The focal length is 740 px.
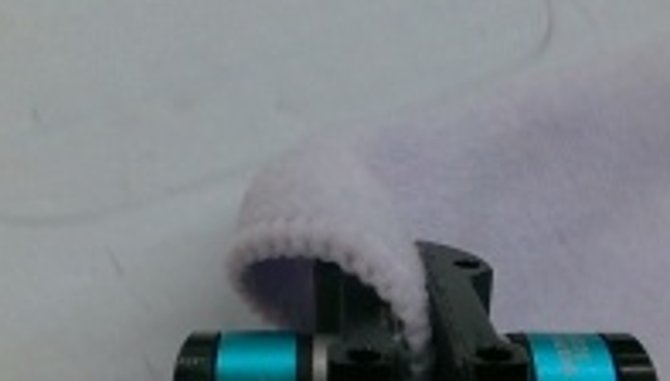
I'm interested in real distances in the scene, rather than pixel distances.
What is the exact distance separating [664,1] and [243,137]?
117 millimetres

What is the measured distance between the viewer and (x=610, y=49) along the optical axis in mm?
177

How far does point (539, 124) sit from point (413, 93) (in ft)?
0.089

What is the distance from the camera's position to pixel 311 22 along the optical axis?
0.172 meters

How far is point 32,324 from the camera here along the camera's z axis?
117mm

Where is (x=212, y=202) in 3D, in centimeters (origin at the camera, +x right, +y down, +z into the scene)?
(-2.3, 0.2, 13.7)

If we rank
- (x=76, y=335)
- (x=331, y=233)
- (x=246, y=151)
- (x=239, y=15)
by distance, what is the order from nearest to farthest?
(x=331, y=233) → (x=76, y=335) → (x=246, y=151) → (x=239, y=15)

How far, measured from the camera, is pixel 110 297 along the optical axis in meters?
0.122

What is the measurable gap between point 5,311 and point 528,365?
0.084 metres

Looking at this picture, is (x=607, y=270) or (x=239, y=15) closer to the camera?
(x=607, y=270)

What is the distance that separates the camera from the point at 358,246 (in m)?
0.092

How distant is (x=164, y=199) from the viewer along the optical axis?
136 mm

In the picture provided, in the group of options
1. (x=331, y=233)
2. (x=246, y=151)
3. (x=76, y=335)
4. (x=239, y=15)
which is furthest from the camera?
(x=239, y=15)

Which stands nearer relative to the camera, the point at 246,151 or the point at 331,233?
the point at 331,233

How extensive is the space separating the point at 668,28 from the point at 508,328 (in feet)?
0.359

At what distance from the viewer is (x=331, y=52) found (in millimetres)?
166

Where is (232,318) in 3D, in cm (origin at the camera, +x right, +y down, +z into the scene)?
(-1.5, 1.9, 10.8)

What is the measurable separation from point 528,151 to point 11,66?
105 mm

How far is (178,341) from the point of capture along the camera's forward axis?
11.7 cm

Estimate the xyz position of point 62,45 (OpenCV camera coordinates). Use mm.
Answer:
(-57, -30, 159)

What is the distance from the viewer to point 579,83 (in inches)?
6.53

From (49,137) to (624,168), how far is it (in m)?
0.114

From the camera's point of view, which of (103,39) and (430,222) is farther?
(103,39)
